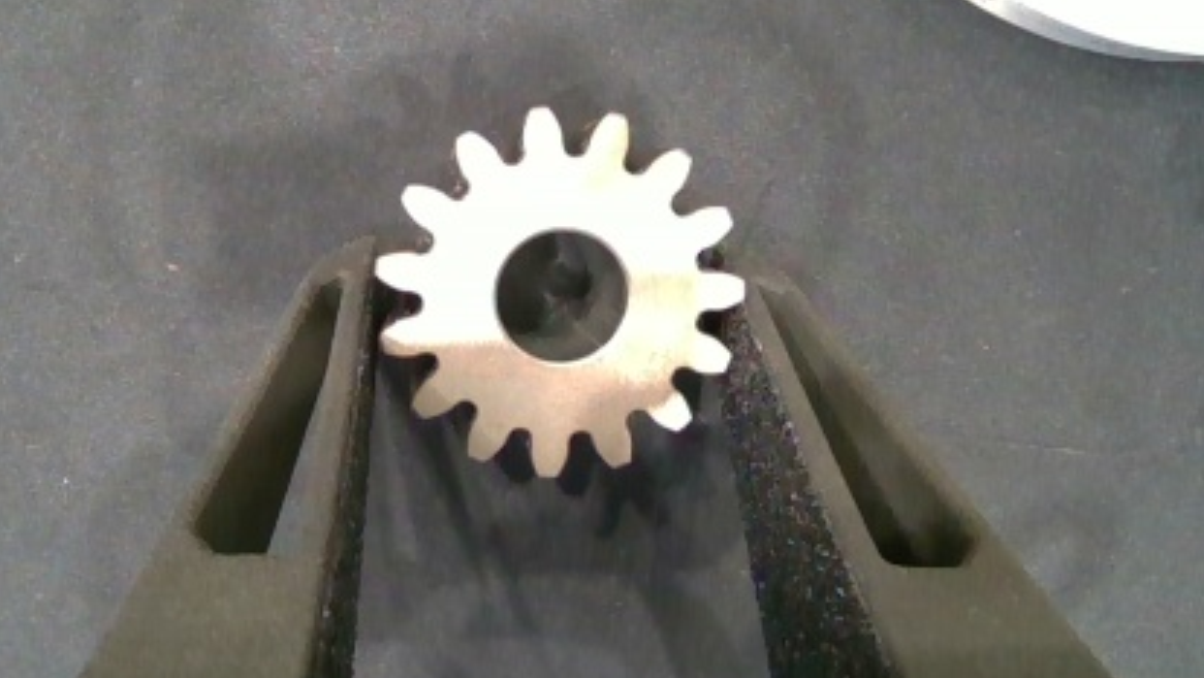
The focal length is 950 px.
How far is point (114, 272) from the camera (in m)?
0.126
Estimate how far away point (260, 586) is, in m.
0.073
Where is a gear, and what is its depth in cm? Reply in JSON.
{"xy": [562, 286], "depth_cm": 12.7}
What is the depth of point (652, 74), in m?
0.127
